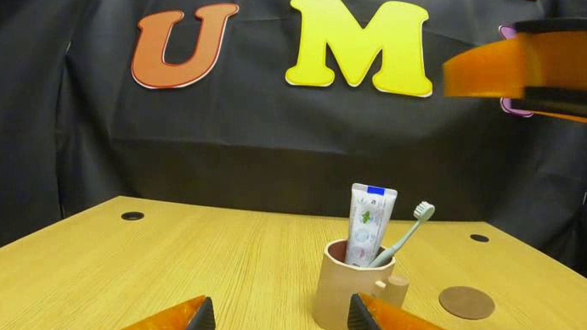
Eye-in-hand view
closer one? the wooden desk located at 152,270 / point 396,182 The wooden desk located at 152,270
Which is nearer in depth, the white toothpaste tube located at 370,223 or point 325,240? The white toothpaste tube located at 370,223
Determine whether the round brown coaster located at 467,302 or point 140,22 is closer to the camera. The round brown coaster located at 467,302
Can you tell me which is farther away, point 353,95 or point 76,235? Point 353,95
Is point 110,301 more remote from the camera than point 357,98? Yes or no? No
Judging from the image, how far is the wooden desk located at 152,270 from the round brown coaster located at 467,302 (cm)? Approx. 42.3 cm
